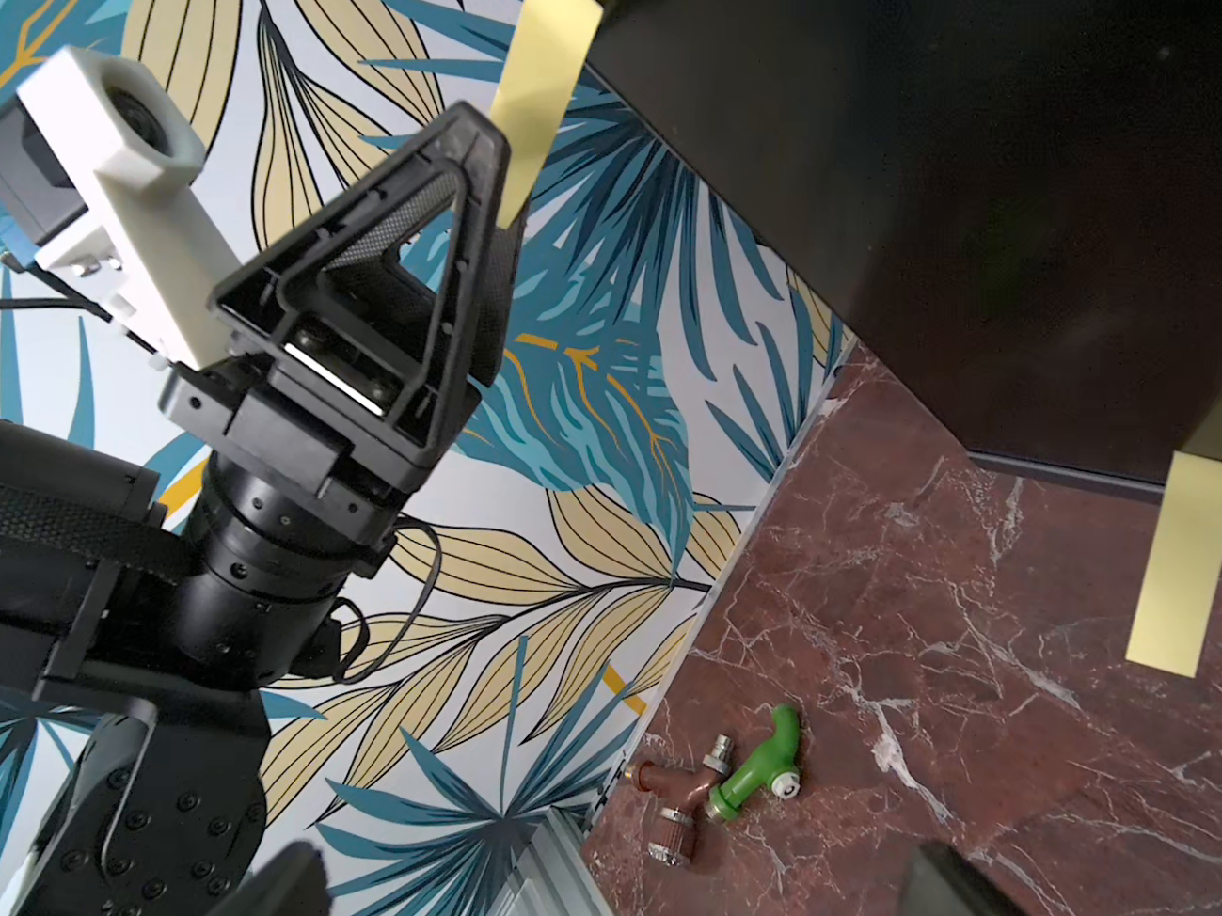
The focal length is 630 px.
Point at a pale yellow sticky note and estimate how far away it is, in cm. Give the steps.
Location: (561, 13)
Endpoints: (500, 85), (568, 105)
Apparent span = sqrt((568 - 500)^2 + (105 - 85)^2) = 71 px
Physical span ≈ 1.9 cm
Distance = focal length * physical span / apparent span = 630 * 1.9 / 71 = 16.9 cm
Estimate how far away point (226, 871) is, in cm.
21.8
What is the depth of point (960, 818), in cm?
41.0
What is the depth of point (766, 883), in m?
0.486
